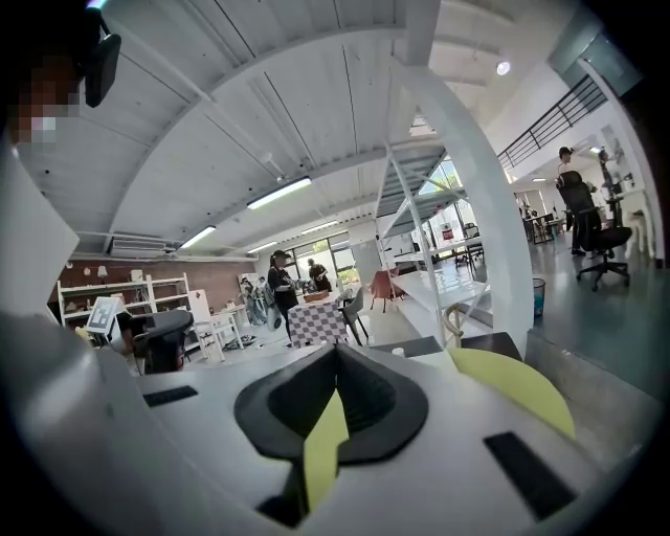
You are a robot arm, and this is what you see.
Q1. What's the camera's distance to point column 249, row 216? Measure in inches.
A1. approx. 138.6 in

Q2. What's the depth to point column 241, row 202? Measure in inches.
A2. approx. 111.4 in

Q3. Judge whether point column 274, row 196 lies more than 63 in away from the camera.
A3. yep

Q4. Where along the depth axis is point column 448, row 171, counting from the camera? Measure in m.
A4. approx. 4.971 m

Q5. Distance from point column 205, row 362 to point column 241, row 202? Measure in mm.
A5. approx. 3284 mm

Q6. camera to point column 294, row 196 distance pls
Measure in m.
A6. approx. 3.321 m

